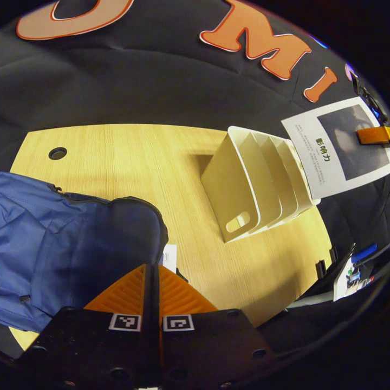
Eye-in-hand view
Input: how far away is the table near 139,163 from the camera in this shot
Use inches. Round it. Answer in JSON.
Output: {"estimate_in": 18}
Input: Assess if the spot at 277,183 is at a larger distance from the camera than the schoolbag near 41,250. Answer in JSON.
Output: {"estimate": true}
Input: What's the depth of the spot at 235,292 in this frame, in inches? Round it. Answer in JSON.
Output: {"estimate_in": 14}
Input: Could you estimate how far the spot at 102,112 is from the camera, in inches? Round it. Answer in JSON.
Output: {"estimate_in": 17}
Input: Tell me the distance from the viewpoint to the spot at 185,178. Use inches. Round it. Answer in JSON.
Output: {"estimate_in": 19}
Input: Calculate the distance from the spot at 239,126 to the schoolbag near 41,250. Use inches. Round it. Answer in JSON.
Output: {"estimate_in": 33}
